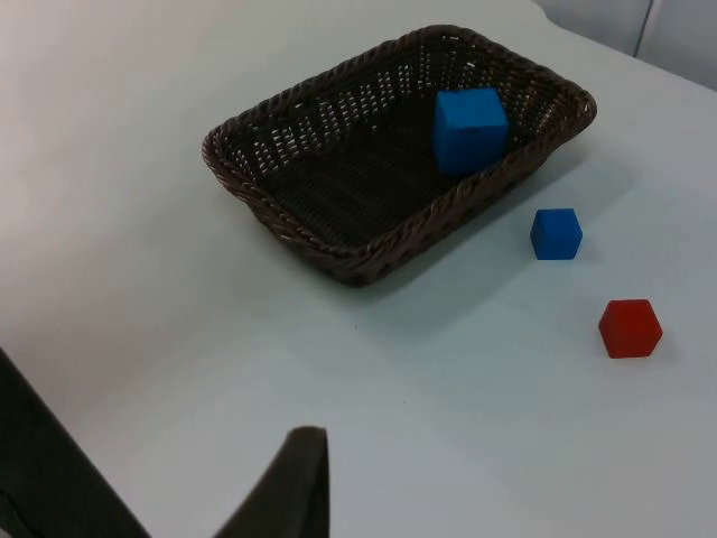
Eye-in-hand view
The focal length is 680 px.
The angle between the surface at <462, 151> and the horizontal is 87°.
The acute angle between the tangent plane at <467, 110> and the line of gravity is 88°.
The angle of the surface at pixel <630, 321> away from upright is 80°.
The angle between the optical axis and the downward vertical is 43°.
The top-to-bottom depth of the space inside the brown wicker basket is 2 inches.
